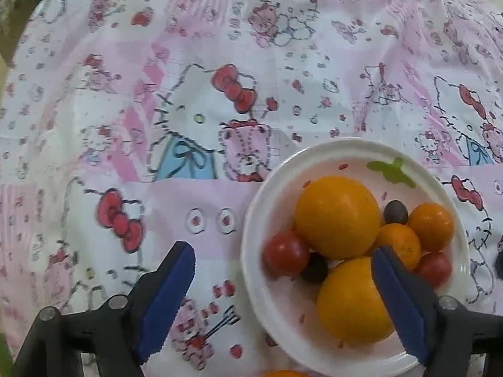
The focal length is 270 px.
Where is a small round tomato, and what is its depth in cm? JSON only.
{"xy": [286, 254], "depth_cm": 17.2}
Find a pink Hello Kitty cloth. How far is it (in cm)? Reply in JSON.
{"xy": [212, 45], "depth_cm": 27.5}
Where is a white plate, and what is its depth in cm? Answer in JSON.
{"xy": [284, 304], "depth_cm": 17.5}
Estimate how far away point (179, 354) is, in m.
0.143
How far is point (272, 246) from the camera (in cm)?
17.6
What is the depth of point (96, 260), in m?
0.144
